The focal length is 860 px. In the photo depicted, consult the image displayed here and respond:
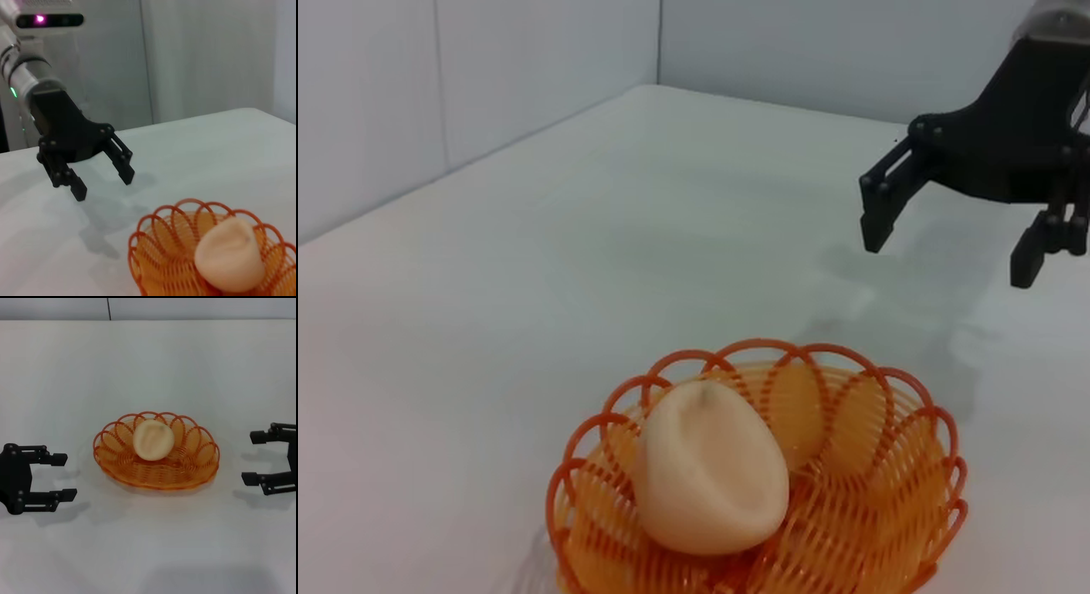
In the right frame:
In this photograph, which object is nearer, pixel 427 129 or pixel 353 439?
pixel 353 439

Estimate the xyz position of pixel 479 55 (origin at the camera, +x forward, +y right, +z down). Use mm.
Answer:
(673, -165, -186)

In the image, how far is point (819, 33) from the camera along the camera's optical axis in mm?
898

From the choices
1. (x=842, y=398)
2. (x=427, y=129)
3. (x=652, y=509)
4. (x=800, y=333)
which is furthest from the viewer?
(x=427, y=129)

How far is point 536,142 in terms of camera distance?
76.1cm

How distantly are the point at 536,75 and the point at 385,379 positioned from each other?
404mm

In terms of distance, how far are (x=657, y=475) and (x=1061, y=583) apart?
0.531 feet

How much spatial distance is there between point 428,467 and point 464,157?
37.5cm

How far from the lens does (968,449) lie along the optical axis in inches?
15.90

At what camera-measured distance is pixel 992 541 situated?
13.81 inches

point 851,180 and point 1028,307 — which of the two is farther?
point 851,180

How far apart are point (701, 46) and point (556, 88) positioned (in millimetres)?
222

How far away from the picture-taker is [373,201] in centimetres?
60.2

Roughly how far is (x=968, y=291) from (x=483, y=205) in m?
0.342

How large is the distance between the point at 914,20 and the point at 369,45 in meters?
0.531

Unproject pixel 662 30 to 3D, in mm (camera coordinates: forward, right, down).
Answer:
(955, -35, -293)

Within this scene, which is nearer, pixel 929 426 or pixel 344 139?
pixel 929 426

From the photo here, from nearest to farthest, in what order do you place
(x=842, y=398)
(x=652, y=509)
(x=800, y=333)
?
(x=652, y=509), (x=842, y=398), (x=800, y=333)

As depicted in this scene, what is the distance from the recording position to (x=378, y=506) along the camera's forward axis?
0.345 metres

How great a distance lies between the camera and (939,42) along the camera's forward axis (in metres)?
0.863

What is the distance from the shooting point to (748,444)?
1.084ft

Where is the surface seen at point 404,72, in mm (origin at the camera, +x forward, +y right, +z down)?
(600, -198, -153)

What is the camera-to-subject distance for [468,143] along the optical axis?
687 millimetres
